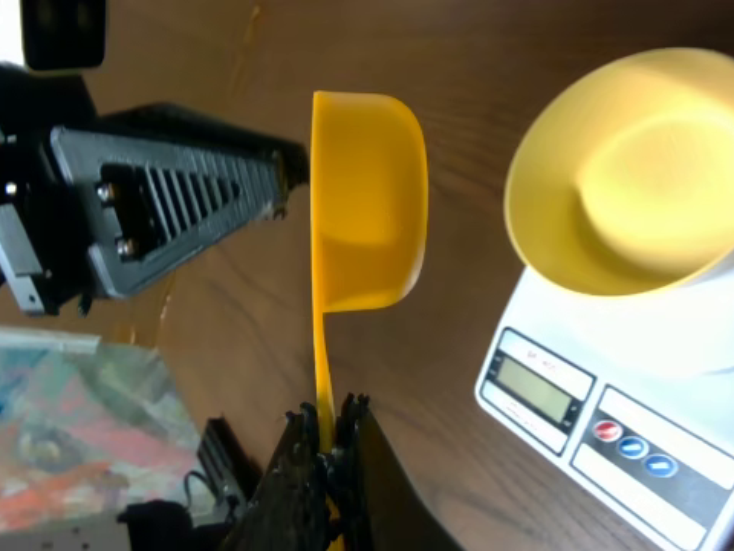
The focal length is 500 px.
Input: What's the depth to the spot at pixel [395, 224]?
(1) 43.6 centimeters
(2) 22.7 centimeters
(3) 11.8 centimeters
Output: (3) 11.8 centimeters
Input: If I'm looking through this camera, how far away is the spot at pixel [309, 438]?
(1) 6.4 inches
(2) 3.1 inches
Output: (2) 3.1 inches
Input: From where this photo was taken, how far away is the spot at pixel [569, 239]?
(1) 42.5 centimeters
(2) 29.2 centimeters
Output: (2) 29.2 centimeters
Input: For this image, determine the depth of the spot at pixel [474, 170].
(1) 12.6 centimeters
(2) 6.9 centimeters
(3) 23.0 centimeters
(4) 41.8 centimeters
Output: (4) 41.8 centimeters
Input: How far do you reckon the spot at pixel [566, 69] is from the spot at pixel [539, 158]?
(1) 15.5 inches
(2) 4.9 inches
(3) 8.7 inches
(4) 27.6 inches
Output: (2) 4.9 inches
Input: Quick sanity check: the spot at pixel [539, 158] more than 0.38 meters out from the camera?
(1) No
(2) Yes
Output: (1) No
